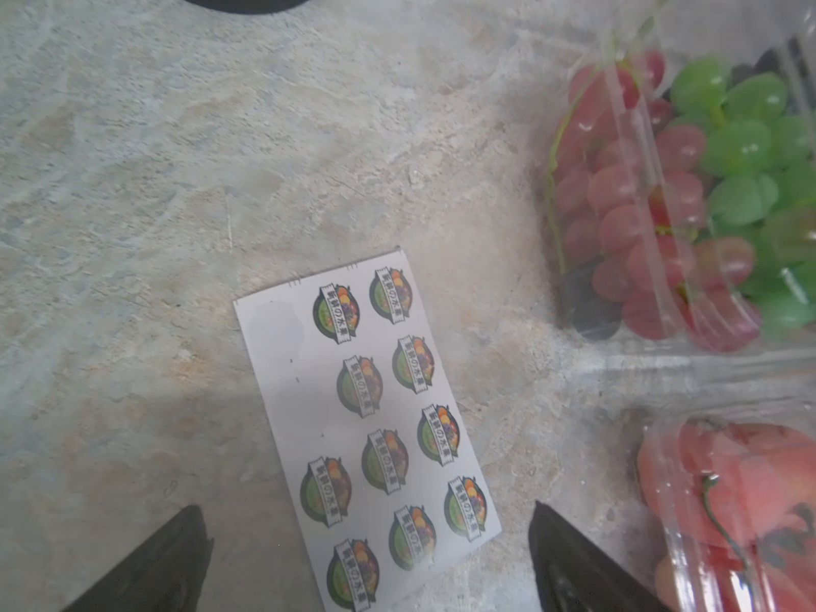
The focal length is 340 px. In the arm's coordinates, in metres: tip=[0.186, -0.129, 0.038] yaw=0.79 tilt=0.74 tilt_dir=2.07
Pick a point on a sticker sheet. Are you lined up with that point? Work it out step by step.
Sticker sheet: at (395, 511)
Spot straight below the gripper: (346, 488)
Error right in the picture ≈ 0.019 m
Error up in the picture ≈ -0.008 m
Picture right, in the arm's axes = (cos(yaw), sin(yaw)) = (cos(0.79), sin(0.79)) = (0.704, 0.710)
Picture up, in the arm's axes = (-sin(yaw), cos(yaw)) = (-0.710, 0.704)
Move = error right · picture right + error up · picture up = 0.019 · (0.704, 0.710) + (-0.008) · (-0.710, 0.704) = (0.019, 0.008) m
Target = tip + move = (0.186, -0.129) + (0.019, 0.008) = (0.205, -0.121) m
Distance to move = √(0.019² + 0.008²) = 0.021 m
Lined up (within 0.02 m)? 0.021 ≥ 0.02, so no
